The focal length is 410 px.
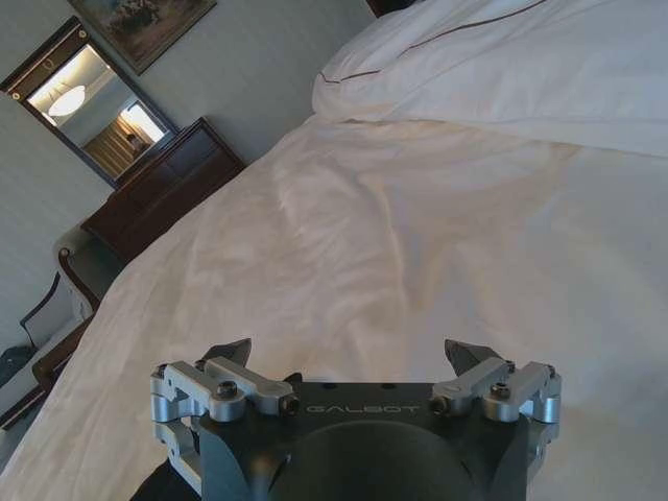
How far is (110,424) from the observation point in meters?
0.557

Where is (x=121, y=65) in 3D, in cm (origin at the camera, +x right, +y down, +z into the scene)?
(-153.0, -140.3, 299.7)

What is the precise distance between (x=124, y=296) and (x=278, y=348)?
3.094 feet

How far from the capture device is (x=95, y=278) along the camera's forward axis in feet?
9.543

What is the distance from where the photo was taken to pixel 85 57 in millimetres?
2920

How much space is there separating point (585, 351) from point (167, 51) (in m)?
3.498

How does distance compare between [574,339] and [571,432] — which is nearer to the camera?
[571,432]

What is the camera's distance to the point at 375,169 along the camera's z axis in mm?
625

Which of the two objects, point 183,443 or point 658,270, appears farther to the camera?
point 658,270

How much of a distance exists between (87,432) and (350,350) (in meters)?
0.458

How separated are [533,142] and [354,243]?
225 mm

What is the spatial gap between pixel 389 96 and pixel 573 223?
0.514m

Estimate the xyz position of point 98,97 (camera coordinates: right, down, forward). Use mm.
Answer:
(-1714, -1174, 3024)

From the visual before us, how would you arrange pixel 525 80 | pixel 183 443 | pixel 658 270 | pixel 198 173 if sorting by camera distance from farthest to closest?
pixel 198 173, pixel 525 80, pixel 658 270, pixel 183 443

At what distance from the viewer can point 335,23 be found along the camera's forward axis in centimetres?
322.9

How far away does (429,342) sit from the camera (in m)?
0.306

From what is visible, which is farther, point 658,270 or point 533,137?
point 533,137

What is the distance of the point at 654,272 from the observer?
0.233 m

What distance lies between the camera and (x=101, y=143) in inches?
123.23

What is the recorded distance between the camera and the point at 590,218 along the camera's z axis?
0.946 feet

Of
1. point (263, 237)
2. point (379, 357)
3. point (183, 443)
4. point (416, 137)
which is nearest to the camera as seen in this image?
point (183, 443)

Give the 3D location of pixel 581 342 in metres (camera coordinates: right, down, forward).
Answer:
(0.146, 0.051, 0.233)

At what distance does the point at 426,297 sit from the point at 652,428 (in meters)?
0.174
